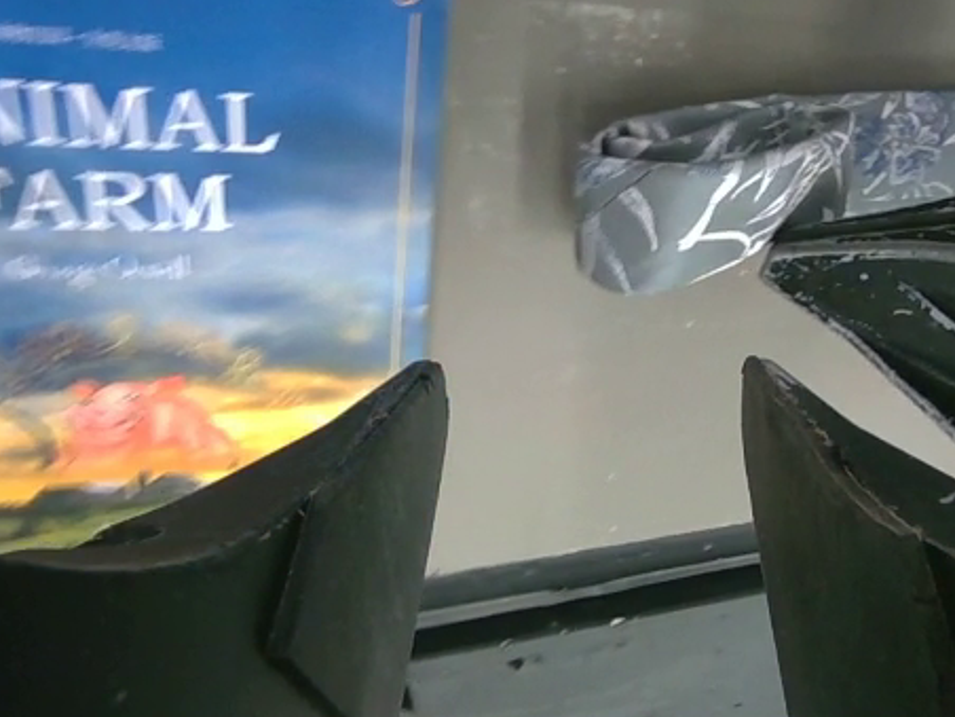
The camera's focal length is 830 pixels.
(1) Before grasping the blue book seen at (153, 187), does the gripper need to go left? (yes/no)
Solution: Yes.
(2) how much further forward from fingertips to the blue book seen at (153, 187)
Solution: 4.7 centimetres.
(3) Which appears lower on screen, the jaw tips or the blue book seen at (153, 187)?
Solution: The jaw tips.
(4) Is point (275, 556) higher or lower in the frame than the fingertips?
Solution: Lower.
